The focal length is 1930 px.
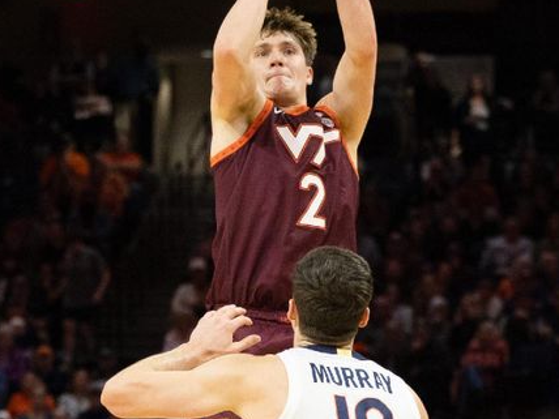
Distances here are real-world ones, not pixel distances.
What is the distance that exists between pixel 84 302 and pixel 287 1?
7.92 m

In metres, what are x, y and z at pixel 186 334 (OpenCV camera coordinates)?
(-0.92, 1.23, 19.05)

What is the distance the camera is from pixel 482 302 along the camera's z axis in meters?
18.5

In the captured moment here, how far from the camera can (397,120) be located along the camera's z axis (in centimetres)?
2406

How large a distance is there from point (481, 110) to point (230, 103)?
16.4 metres

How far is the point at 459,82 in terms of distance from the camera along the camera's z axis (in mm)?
27215

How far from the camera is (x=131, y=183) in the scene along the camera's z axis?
22.8 m

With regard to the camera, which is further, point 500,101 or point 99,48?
point 99,48

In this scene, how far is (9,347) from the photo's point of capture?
61.6 feet

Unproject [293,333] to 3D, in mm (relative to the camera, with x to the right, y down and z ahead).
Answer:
(47, 420, 6549)

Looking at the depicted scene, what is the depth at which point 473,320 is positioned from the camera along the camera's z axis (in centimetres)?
1818

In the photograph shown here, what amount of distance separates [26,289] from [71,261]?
58cm

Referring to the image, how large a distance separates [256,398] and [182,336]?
44.7 ft

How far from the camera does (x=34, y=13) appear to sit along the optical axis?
93.3 feet

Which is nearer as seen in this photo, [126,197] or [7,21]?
[126,197]

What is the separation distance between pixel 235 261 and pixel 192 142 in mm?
21192

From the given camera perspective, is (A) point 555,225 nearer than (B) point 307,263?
No

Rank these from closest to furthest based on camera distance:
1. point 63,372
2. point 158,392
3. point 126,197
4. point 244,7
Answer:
point 158,392, point 244,7, point 63,372, point 126,197

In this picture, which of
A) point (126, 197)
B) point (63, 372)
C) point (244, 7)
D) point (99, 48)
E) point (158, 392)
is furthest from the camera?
point (99, 48)

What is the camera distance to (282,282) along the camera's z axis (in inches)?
258

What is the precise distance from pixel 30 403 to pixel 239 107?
1151cm

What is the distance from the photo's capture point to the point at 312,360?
536cm

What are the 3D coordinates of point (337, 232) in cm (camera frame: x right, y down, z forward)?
(20, 8, 664)
